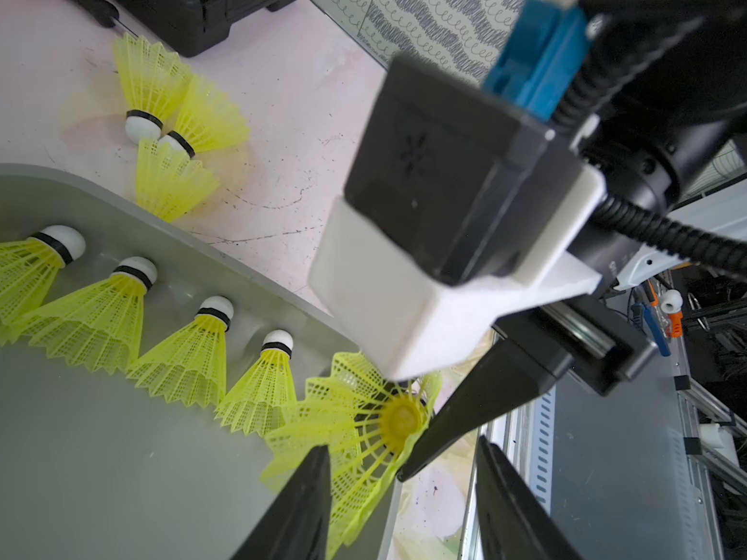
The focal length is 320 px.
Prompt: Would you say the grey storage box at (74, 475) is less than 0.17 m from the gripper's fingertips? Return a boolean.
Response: False

